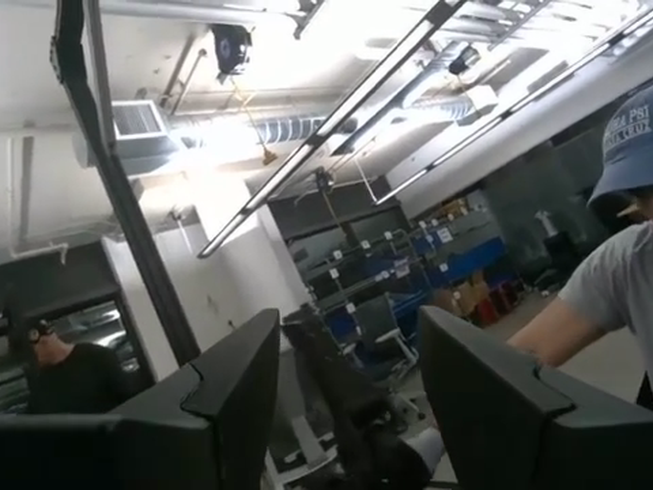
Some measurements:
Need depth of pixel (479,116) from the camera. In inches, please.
~192 inches.
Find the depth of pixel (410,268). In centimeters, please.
~499 centimeters.
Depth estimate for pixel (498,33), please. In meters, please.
~3.46 meters.
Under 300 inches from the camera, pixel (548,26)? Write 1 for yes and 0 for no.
1
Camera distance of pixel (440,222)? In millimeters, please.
~5244 millimeters.
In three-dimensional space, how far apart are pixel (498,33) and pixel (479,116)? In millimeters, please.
~1461 millimeters.
